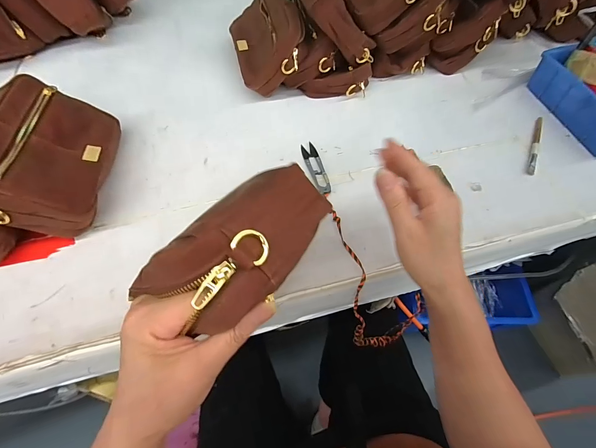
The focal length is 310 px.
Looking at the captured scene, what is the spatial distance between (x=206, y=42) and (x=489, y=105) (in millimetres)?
553

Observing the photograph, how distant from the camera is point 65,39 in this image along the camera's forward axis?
0.632 m

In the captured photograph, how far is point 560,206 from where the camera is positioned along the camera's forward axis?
1.252ft

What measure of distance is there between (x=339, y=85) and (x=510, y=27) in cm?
39.4

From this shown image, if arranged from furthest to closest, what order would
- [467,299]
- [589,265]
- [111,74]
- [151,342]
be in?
[589,265] > [111,74] > [467,299] > [151,342]

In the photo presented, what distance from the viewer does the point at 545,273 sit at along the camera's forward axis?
26.59 inches

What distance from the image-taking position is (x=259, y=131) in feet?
1.618

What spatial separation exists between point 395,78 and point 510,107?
0.200 meters

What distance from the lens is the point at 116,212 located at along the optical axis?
433 millimetres

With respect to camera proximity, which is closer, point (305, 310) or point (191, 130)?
point (305, 310)

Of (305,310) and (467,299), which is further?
(305,310)

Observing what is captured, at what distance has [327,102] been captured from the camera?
0.529 meters

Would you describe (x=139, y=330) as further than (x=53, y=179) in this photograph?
No

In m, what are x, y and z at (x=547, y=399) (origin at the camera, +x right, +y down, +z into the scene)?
(0.847, 0.591, 1.001)

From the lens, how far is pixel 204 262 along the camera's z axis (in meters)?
0.186

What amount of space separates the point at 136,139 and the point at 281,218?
0.403m

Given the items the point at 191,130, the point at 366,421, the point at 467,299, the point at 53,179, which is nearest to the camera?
the point at 467,299

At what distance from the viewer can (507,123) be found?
0.478 m

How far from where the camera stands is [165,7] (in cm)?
73.1

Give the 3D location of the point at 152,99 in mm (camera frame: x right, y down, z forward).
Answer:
(-248, -214, 547)

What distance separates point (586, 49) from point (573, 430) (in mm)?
1171

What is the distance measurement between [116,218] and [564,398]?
1351 mm

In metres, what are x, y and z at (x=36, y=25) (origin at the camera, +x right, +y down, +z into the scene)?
(-0.483, -0.371, 0.605)
